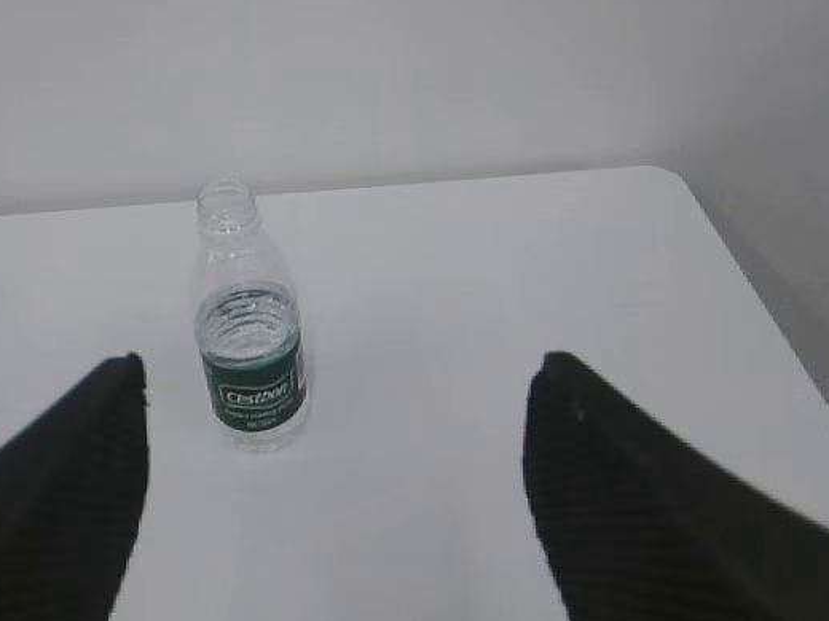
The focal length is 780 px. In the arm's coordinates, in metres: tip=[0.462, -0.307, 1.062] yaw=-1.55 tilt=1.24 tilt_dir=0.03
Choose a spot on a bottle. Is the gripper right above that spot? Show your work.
Bottle: pixel (249, 327)
Going straight down, the gripper lands: below the picture
Error right in the picture ≈ -0.044 m
Error up in the picture ≈ 0.198 m
Picture right, in the arm's axes = (cos(yaw), sin(yaw)) = (cos(-1.55), sin(-1.55)) = (0.021, -1.000)
Picture up, in the arm's axes = (-sin(yaw), cos(yaw)) = (1.000, 0.021)
Move = error right * picture right + error up * picture up = -0.044 * (0.021, -1.000) + 0.198 * (1.000, 0.021) = (0.197, 0.048) m
New position = tip + move = (0.462, -0.307) + (0.197, 0.048) = (0.659, -0.259) m
Distance to move = sqrt(0.197^2 + 0.048^2) = 0.203 m
Lined up (within 0.02 m)? 0.203 >= 0.02, so no
